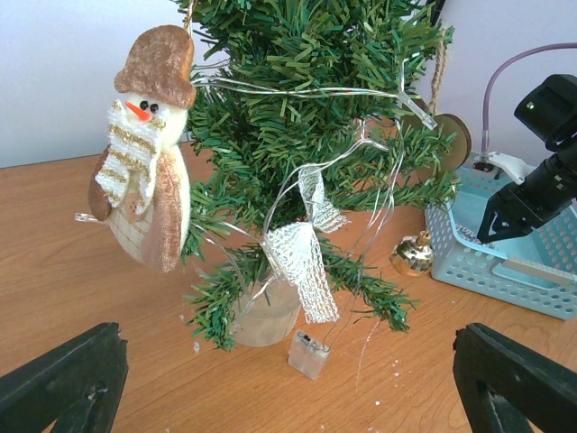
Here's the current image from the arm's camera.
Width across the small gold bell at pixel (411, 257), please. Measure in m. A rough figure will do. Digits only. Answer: 0.04
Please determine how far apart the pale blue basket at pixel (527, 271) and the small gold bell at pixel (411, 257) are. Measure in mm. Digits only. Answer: 213
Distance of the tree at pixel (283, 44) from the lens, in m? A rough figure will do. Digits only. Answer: 0.15
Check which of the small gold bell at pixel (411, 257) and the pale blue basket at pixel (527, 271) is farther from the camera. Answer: pale blue basket
